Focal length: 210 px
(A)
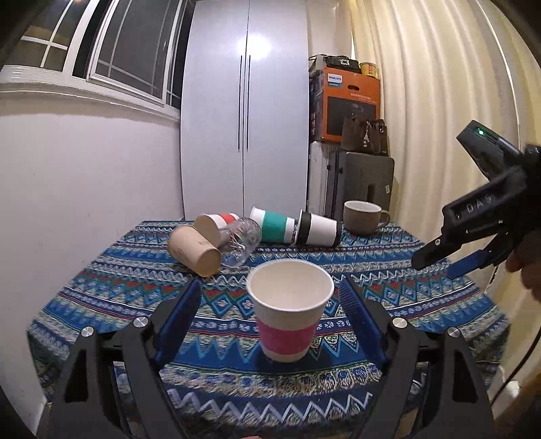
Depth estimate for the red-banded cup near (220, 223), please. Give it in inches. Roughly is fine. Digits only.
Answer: 16
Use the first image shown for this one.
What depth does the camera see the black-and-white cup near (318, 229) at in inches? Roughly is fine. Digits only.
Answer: 16
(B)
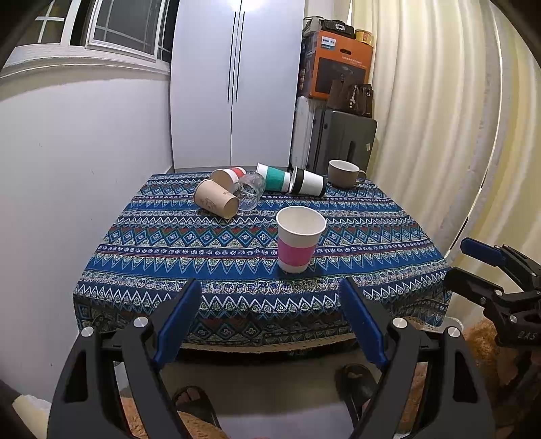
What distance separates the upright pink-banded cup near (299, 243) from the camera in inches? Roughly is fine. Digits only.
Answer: 11
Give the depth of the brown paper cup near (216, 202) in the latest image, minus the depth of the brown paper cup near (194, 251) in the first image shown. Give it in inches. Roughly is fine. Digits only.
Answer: 4
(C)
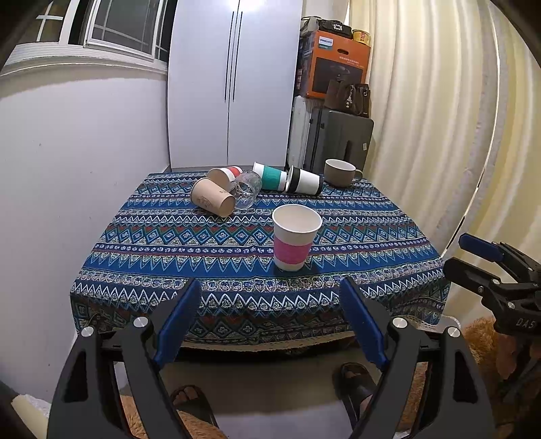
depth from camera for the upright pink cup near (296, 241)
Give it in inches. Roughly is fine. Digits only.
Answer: 12
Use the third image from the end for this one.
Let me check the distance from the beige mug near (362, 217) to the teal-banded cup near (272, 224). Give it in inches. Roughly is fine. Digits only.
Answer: 9
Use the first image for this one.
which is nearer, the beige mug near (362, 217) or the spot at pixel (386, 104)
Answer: beige mug near (362, 217)
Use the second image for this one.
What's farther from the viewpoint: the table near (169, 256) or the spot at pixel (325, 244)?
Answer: spot at pixel (325, 244)
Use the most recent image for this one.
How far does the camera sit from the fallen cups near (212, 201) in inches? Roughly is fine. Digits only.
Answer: 16
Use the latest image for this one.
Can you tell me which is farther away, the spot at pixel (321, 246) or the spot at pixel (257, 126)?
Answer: spot at pixel (257, 126)
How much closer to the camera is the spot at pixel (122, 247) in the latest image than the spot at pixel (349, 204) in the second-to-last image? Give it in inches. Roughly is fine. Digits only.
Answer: 8
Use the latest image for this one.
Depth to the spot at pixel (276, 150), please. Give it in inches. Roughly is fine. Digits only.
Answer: 67
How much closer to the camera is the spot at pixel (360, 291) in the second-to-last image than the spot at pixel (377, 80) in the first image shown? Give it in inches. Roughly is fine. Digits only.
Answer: 38
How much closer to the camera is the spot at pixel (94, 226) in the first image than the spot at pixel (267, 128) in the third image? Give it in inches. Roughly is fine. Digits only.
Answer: 38
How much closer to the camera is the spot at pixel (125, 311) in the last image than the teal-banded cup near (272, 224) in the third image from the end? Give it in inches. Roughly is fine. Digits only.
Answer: 7
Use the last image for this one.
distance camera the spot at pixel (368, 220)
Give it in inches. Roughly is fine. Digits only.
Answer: 19
